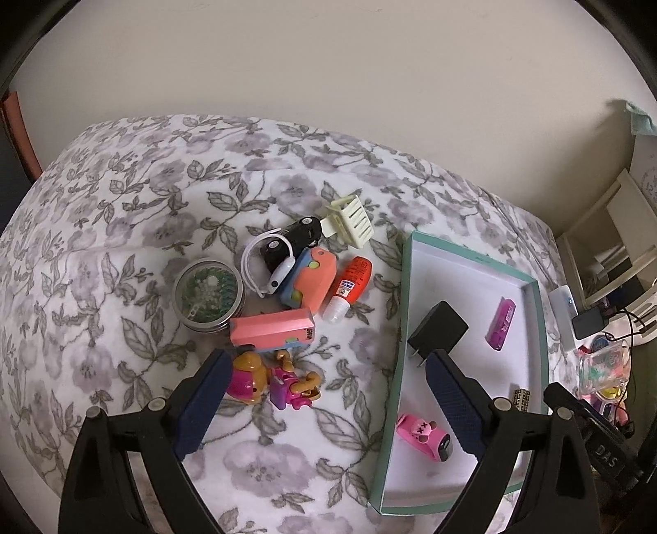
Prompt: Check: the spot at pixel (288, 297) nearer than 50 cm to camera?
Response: yes

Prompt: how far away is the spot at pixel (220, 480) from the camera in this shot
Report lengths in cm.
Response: 15.7 cm, roughly.

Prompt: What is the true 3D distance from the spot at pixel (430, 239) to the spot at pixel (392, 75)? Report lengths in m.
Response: About 0.287 m.

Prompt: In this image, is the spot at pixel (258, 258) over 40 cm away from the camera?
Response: no

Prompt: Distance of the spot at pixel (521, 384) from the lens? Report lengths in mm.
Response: Its depth is about 238 mm.

